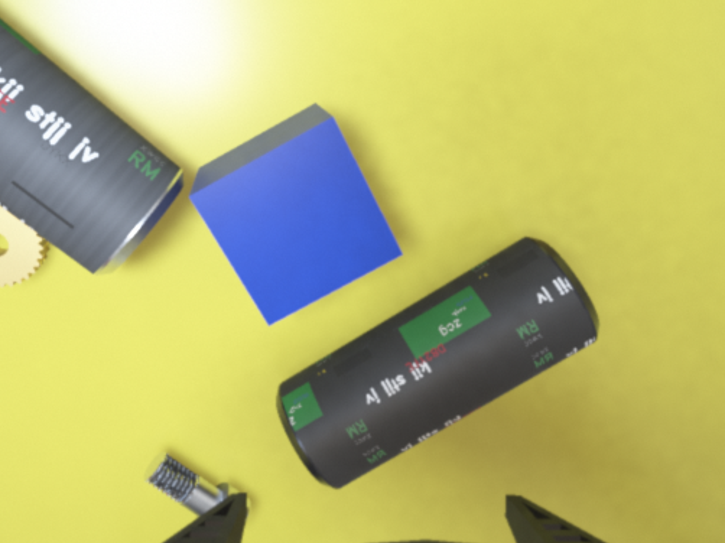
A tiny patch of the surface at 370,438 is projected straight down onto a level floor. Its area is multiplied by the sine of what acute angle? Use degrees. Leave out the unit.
89
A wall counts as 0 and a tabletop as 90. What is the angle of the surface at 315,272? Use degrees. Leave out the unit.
90
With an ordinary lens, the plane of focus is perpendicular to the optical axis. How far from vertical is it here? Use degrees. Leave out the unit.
68
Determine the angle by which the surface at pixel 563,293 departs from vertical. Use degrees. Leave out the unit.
65
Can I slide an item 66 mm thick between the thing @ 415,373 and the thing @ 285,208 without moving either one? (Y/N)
N.
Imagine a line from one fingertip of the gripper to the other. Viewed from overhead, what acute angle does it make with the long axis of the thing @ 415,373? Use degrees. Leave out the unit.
31
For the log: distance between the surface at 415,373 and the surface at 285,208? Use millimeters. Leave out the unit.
88
